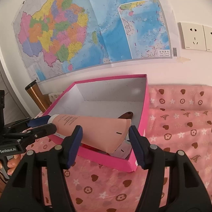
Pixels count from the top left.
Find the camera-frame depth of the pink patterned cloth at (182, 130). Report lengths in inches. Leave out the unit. 8.0
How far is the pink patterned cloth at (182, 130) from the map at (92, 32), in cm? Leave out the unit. 40.4
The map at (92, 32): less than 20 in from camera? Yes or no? yes
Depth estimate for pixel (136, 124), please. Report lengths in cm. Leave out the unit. 27.6
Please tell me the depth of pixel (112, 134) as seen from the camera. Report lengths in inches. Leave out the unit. 4.5
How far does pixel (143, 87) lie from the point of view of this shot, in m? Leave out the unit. 0.297
